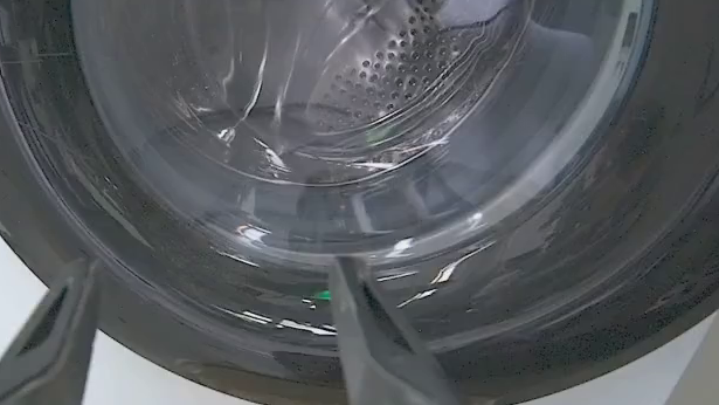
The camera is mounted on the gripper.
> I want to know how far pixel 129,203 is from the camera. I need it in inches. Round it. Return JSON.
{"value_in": 14}
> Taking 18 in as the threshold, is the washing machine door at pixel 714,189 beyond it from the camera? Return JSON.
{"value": false}
